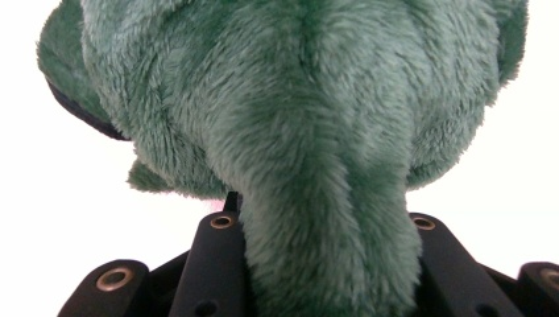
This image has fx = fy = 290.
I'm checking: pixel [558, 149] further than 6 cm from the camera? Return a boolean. true
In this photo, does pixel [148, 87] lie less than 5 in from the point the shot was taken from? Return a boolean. true
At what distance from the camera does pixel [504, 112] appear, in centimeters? 13.8
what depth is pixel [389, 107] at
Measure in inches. 2.7
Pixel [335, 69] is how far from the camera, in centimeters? 6.7
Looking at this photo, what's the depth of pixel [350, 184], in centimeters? 6.5
